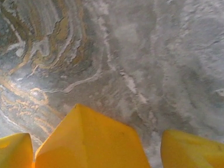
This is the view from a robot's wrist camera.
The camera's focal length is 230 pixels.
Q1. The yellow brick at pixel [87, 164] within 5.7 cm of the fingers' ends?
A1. yes

